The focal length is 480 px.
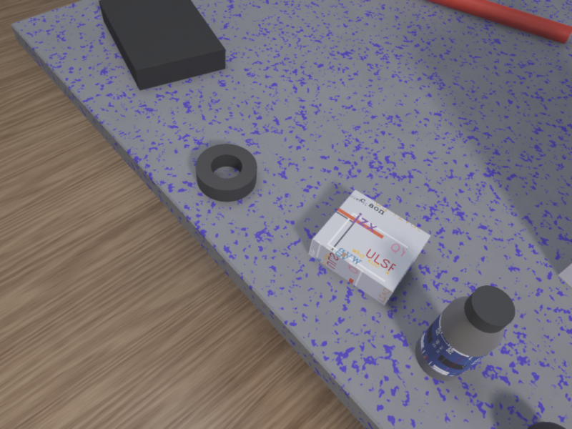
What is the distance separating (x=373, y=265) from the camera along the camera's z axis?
42.1 cm

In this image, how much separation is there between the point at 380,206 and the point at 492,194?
149 mm

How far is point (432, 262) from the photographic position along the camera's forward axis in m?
0.463

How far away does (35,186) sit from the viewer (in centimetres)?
126.8

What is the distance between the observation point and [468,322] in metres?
0.333

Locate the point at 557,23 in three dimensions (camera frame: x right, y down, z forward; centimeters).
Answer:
(39.2, -27.5, 68.8)

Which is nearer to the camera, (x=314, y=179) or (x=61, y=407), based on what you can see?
(x=314, y=179)

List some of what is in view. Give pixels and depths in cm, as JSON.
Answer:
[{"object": "bottle", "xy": [465, 333], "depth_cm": 33.6}, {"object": "box", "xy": [368, 246], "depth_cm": 43.2}]

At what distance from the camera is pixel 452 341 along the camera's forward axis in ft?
1.134

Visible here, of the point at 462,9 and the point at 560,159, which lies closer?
the point at 560,159

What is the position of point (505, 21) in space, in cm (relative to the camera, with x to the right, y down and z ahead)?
(32.5, -28.6, 70.5)

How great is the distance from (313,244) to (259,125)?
0.181m

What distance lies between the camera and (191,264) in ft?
3.863

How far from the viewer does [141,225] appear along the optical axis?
4.030 feet

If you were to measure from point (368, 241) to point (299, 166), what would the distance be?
128 millimetres

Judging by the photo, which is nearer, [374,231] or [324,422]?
[374,231]

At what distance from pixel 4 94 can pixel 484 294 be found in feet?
5.125

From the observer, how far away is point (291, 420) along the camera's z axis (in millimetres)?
988
